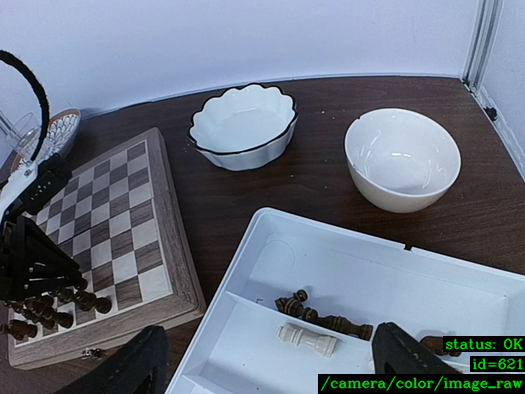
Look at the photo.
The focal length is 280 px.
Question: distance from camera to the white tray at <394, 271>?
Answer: Around 23.1 cm

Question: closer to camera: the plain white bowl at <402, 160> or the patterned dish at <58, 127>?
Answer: The plain white bowl

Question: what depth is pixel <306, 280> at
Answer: Around 24.4 cm

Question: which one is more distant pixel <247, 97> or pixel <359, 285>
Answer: Pixel <247, 97>

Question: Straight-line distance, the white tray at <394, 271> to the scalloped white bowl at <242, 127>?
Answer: Around 26.4 cm

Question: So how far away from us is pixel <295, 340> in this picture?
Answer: Around 20.4 cm

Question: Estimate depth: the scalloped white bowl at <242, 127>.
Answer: Around 37.5 cm

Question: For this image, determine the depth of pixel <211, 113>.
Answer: Around 37.5 cm

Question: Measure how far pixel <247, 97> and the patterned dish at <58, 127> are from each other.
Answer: Around 47.5 cm

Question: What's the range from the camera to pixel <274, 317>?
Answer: Around 22.6 cm

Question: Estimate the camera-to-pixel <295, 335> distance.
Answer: Around 20.6 cm

